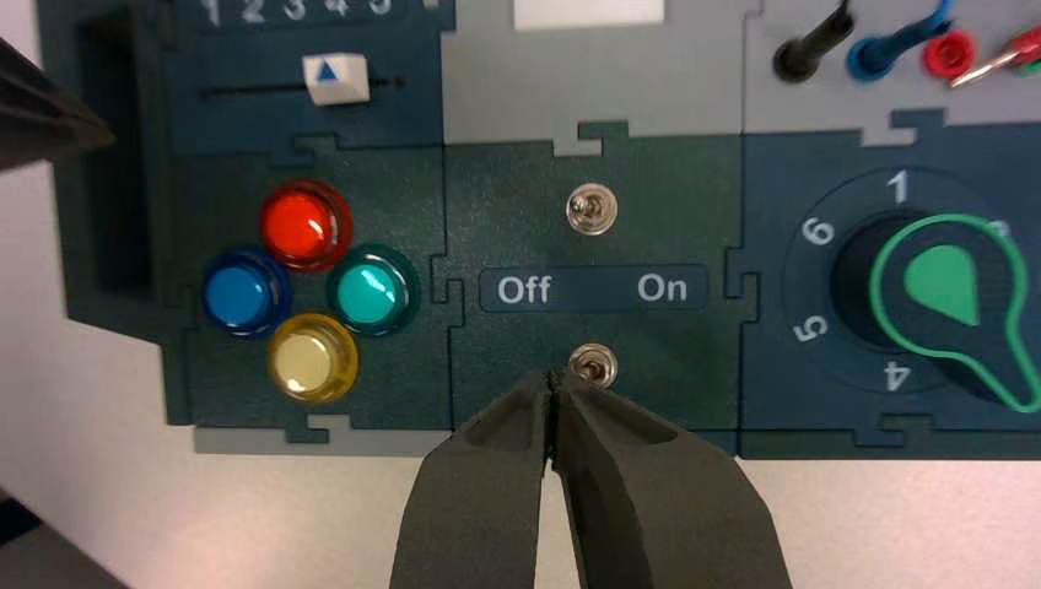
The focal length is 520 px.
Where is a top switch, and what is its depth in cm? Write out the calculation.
Pixel: (588, 210)
Endpoints: (566, 209), (618, 209)
Apparent span = 618 - 566 = 52 px
Real span ≈ 1.7 cm
Distance from the camera = focal length * real span / apparent span = 520 * 1.7 / 52 = 17.0 cm
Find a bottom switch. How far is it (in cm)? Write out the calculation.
Pixel: (593, 363)
Endpoints: (573, 352), (616, 372)
Apparent span = sqrt((616 - 573)^2 + (372 - 352)^2) = 47 px
Real span ≈ 1.6 cm
Distance from the camera = focal length * real span / apparent span = 520 * 1.6 / 47 = 17.7 cm
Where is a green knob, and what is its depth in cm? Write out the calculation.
Pixel: (951, 301)
Endpoints: (879, 325), (1023, 309)
Apparent span = sqrt((1023 - 879)^2 + (325 - 309)^2) = 145 px
Real span ≈ 3.9 cm
Distance from the camera = focal length * real span / apparent span = 520 * 3.9 / 145 = 14.0 cm
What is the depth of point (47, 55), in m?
0.185
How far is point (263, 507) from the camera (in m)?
0.287
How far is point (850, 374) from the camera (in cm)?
17.1
